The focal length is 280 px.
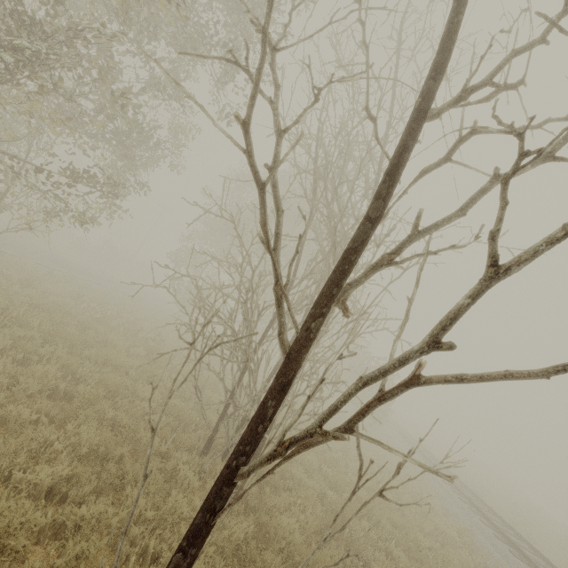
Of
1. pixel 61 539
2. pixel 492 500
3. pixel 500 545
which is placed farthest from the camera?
pixel 492 500

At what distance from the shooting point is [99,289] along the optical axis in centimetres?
1738

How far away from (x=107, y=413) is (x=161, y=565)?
10.4 ft

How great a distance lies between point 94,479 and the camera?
179 inches

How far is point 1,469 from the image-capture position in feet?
12.6

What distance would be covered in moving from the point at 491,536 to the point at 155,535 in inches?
519

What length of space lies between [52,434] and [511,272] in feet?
21.7

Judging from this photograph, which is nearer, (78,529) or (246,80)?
(78,529)

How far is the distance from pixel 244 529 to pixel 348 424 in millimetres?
4647

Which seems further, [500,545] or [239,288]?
[500,545]

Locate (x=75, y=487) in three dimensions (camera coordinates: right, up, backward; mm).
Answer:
(-2873, -2811, -3920)

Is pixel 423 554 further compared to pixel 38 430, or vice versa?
pixel 423 554

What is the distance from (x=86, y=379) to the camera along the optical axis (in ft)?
22.9

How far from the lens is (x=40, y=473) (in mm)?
3832

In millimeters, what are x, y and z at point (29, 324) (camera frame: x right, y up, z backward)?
(-7152, -1136, -7988)

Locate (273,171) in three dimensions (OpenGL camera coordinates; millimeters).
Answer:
(-78, 862, -2180)

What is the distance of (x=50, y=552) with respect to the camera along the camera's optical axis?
3.37 m

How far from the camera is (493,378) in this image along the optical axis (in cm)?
138

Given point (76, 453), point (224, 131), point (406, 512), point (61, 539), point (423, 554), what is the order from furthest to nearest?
point (406, 512), point (423, 554), point (76, 453), point (61, 539), point (224, 131)

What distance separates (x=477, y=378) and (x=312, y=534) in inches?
252
